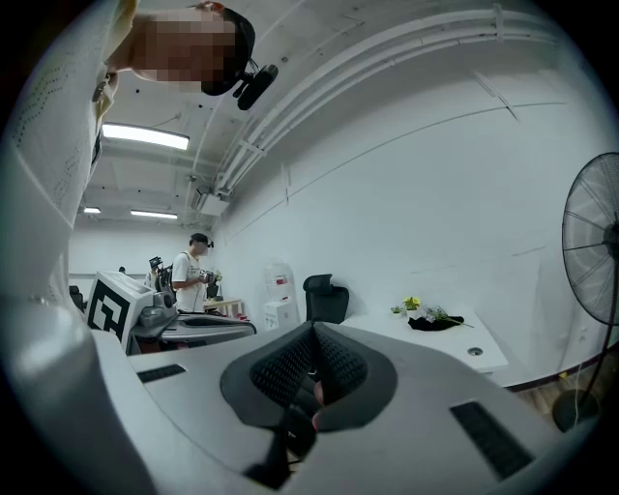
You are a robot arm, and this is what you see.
- point (402, 258) vs point (326, 162) farther: point (326, 162)
- larger camera distance point (177, 246) or point (288, 209): point (177, 246)
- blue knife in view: no
- depth to the desk seen at (435, 340): 1.8 ft
